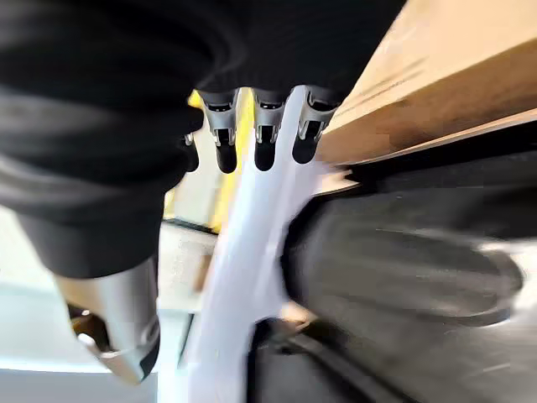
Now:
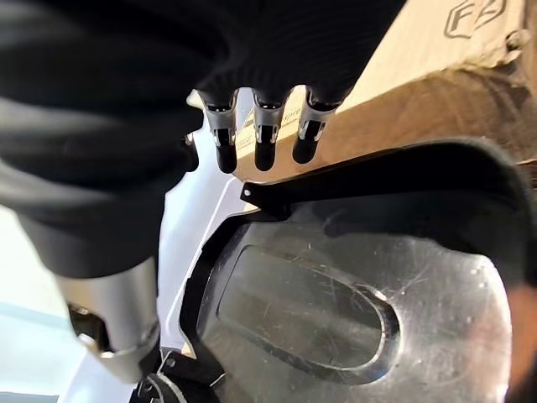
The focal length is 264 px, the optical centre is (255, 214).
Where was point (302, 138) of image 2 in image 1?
on the gripper
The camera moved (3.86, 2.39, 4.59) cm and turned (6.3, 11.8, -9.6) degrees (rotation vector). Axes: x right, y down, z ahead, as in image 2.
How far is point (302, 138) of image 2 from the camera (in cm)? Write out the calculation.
Match in image 1: it moves with the camera, so can't triangulate
Estimated depth ≈ 14.5 cm
